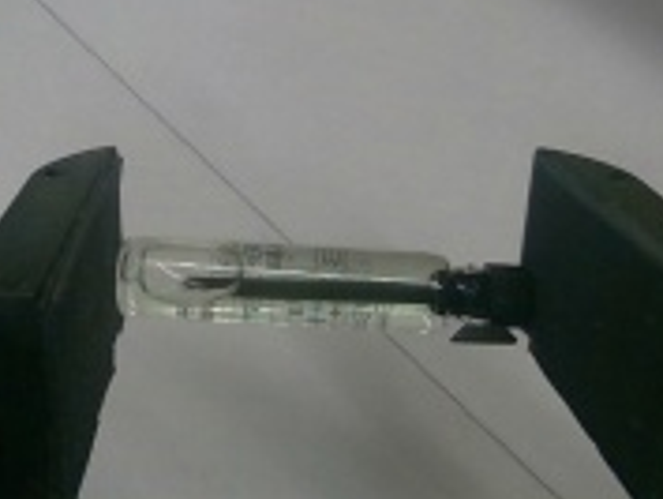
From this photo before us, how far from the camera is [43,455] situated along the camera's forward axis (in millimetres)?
71

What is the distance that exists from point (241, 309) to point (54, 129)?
10.0 cm

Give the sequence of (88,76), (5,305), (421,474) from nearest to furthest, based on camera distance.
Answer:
(5,305), (421,474), (88,76)

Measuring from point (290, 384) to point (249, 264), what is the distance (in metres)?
0.070

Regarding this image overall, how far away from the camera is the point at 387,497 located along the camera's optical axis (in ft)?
0.478

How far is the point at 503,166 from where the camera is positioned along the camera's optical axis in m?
0.169

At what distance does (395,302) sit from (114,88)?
10.8 centimetres

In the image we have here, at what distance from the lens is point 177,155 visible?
6.56 inches

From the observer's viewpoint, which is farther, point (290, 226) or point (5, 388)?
point (290, 226)

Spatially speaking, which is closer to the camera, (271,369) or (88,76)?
(271,369)

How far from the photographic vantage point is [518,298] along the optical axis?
93 millimetres

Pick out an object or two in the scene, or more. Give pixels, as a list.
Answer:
- small clear glass tube (282, 279)

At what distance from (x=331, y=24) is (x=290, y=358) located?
76 millimetres

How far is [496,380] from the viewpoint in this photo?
153 millimetres

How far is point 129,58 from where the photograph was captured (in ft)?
0.572

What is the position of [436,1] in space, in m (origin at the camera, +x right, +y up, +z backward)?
(0.023, 0.056, -0.183)

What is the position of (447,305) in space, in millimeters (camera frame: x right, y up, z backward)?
(12, -6, -88)

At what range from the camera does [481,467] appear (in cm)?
14.8
